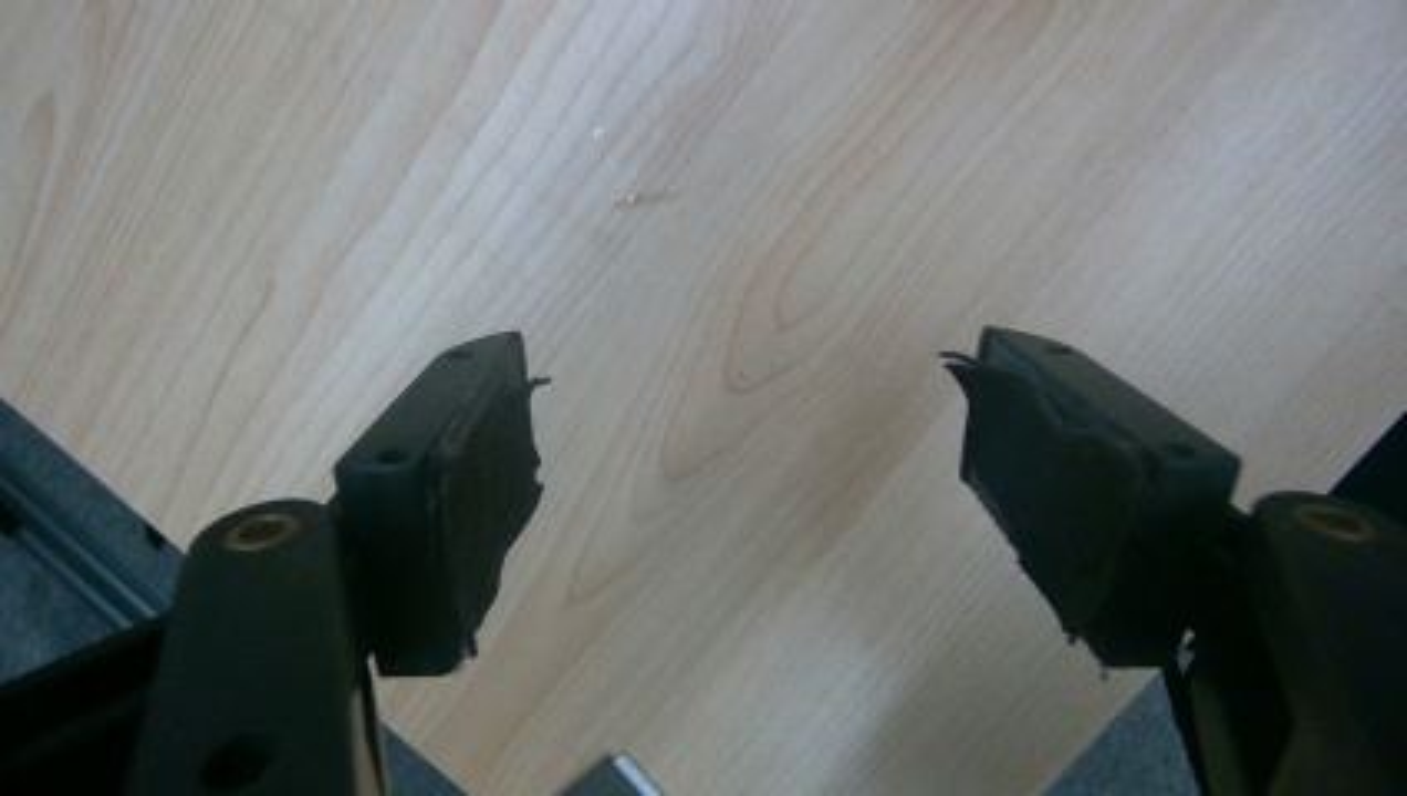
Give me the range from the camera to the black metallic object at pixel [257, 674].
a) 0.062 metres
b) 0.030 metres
a)
